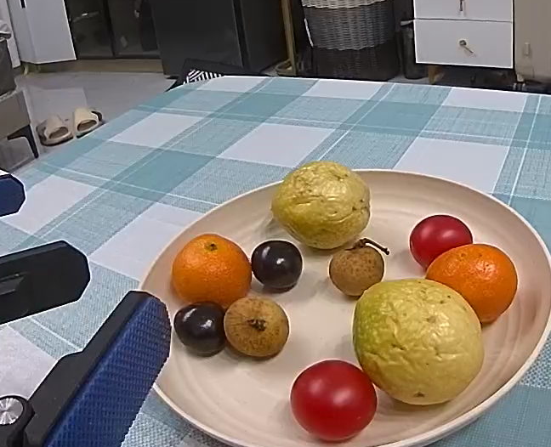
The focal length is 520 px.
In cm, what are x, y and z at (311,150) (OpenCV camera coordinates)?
(3.1, -6.3, 45.0)

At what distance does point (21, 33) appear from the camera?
3.312 m

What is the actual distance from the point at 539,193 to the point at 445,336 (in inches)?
7.94

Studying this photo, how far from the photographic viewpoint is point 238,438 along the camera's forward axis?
20.1 cm

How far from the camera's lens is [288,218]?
29.8 centimetres

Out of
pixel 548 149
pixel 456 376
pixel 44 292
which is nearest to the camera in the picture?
pixel 44 292

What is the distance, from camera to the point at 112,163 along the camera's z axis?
0.496m

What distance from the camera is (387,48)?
1.994 meters

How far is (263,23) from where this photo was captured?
218.3 cm

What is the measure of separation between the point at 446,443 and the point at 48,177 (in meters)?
0.448

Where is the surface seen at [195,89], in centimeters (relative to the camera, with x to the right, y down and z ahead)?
(-10.9, -17.1, 66.5)

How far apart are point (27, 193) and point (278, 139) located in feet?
0.839

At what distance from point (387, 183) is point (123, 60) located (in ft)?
9.371

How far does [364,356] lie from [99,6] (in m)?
3.063

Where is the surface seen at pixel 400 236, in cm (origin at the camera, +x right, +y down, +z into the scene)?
(7.5, 0.9, 31.1)

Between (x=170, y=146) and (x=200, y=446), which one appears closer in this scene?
(x=200, y=446)

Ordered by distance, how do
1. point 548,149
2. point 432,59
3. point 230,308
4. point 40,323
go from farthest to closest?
point 432,59 > point 548,149 > point 40,323 > point 230,308

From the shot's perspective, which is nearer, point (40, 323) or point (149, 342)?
point (149, 342)

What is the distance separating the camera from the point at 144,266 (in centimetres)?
34.1

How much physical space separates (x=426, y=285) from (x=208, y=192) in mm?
249

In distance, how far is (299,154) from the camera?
1.476 ft

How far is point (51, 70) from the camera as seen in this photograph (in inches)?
131.84

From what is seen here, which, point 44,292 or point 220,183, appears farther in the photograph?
point 220,183
